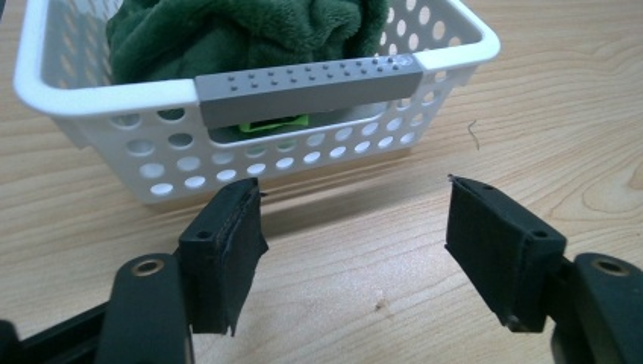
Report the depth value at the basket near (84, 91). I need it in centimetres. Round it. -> The depth is 9cm.
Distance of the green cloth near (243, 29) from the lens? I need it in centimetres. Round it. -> It's roughly 13cm from the lens.
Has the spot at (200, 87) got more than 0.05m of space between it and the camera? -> Yes.
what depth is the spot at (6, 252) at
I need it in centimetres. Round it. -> About 14cm.
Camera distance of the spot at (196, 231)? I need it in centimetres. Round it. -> Somewhere near 7cm.
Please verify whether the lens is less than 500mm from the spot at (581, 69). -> Yes.
